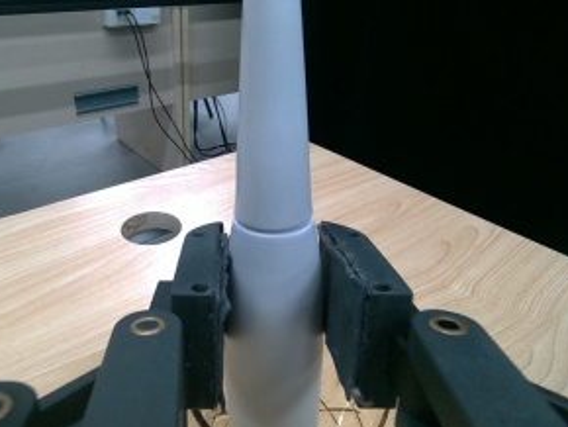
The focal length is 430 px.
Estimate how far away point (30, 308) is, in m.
0.269
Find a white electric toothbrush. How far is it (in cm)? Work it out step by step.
Position in the image: (275, 337)
Edges: (232, 235), (314, 235)
Apparent span = 314 - 232 = 82 px
Actual span: about 1.8 cm
Depth = focal length * actual span / apparent span = 430 * 1.8 / 82 = 9.4 cm
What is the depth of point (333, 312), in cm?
9.1
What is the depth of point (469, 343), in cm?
6.4
